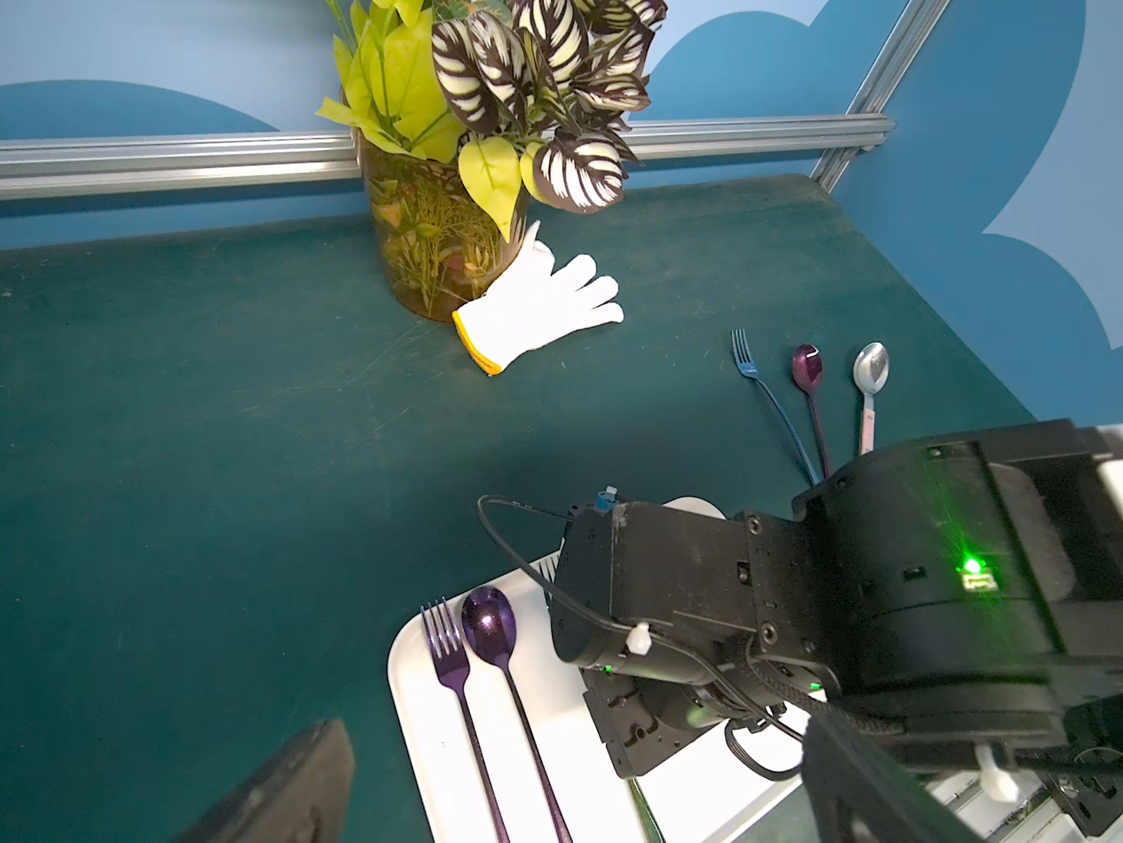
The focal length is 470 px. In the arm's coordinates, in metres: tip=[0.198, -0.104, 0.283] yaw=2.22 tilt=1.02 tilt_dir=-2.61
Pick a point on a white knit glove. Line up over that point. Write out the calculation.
White knit glove: at (536, 303)
Spot straight below the gripper: (500, 746)
Gap right in the image: about 0.005 m
Gap up in the image: about 0.373 m
Image right, in the arm's axes = (cos(yaw), sin(yaw)) = (cos(2.22), sin(2.22)) = (-0.605, 0.797)
Image up, in the arm's axes = (-sin(yaw), cos(yaw)) = (-0.797, -0.605)
Move = gap right * image right + gap up * image up = 0.005 * (-0.605, 0.797) + 0.373 * (-0.797, -0.605) = (-0.300, -0.222) m
Goal = tip + move = (0.198, -0.104) + (-0.300, -0.222) = (-0.102, -0.326) m
Distance to move = sqrt((-0.300)^2 + (-0.222)^2) = 0.373 m
Lined up before the move (within 0.02 m)? 0.373 >= 0.02, so no
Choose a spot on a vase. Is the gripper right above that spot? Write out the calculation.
Vase: at (447, 253)
Spot straight below the gripper: (500, 746)
Gap right in the image: about -0.082 m
Gap up in the image: about 0.360 m
Image right, in the arm's axes = (cos(yaw), sin(yaw)) = (cos(2.22), sin(2.22)) = (-0.605, 0.797)
Image up, in the arm's axes = (-sin(yaw), cos(yaw)) = (-0.797, -0.605)
Move = gap right * image right + gap up * image up = -0.082 * (-0.605, 0.797) + 0.360 * (-0.797, -0.605) = (-0.237, -0.283) m
Goal = tip + move = (0.198, -0.104) + (-0.237, -0.283) = (-0.039, -0.387) m
Distance to move = sqrt((-0.237)^2 + (-0.283)^2) = 0.369 m
Lined up (within 0.02 m)? 0.369 >= 0.02, so no
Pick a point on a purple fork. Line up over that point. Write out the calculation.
Purple fork: at (442, 630)
Spot straight below the gripper: (500, 746)
Gap right in the image: about -0.047 m
Gap up in the image: about 0.068 m
Image right, in the arm's axes = (cos(yaw), sin(yaw)) = (cos(2.22), sin(2.22)) = (-0.605, 0.797)
Image up, in the arm's axes = (-sin(yaw), cos(yaw)) = (-0.797, -0.605)
Move = gap right * image right + gap up * image up = -0.047 * (-0.605, 0.797) + 0.068 * (-0.797, -0.605) = (-0.026, -0.079) m
Goal = tip + move = (0.198, -0.104) + (-0.026, -0.079) = (0.172, -0.183) m
Distance to move = sqrt((-0.026)^2 + (-0.079)^2) = 0.083 m
Lined up before the move (within 0.02 m)? 0.083 >= 0.02, so no
